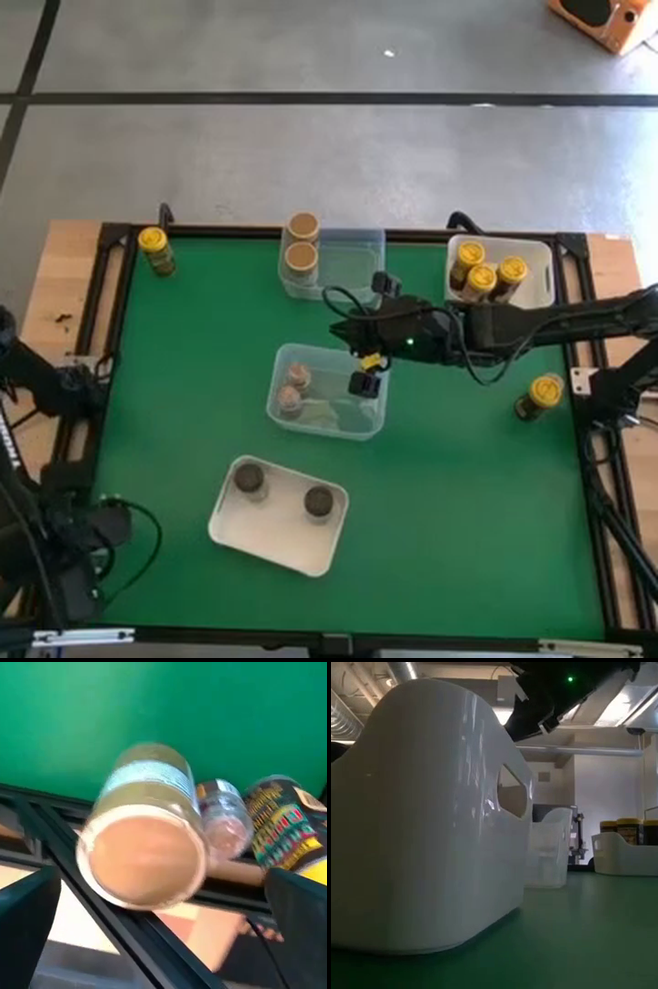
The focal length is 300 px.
Left or right of the claw is the yellow-lidded jar at column 306, row 835?
right
distance gripper fingertips→the tan-lidded jar at column 146, row 839? No need to be exact.
2 centimetres
remaining TCP advance to the yellow-lidded jar at column 306, row 835? No need to be exact.
5 centimetres
